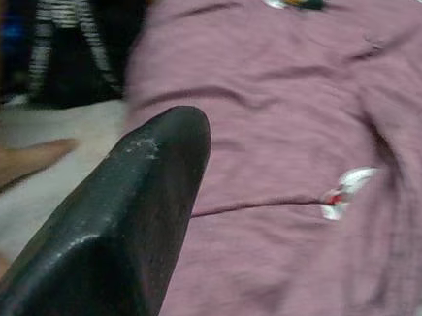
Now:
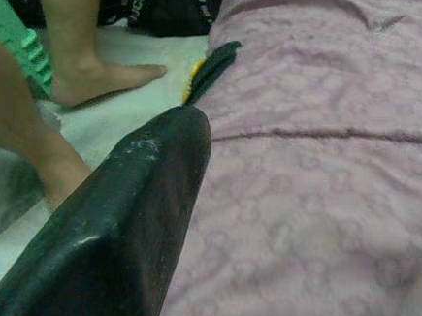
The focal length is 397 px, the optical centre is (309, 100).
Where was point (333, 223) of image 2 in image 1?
[231, 277]
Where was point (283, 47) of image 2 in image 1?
hidden
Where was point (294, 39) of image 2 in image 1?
hidden
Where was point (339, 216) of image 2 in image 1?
[235, 271]
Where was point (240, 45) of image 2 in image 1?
hidden
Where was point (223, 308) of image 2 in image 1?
out of view
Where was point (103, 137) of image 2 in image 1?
[15, 223]
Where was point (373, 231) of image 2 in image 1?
[257, 276]
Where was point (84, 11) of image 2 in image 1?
out of view
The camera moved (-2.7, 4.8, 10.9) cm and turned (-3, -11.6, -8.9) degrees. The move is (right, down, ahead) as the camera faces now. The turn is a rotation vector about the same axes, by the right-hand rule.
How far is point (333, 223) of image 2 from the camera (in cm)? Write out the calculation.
Match in image 1: (231, 277)
Lens distortion: small
Corrected for the turn = (231, 277) rotated by (3, 11.6, 8.9) degrees = (289, 241)
Shift in x = 289 - 333 = -44 px
Pixels from centre = 289 - 309 = -20 px
Depth = (focal length × move right - pixels from centre × move ahead) / shift = (397 × (-2.7) - (-20) × 10.9) / (-44) = (-1071.9 - (-218)) / (-44) = -853.9 / (-44) = 19.4 cm
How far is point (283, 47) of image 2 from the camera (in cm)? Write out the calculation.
Match in image 1: hidden, so can't triangulate
Estimated depth ≈ 33.4 cm
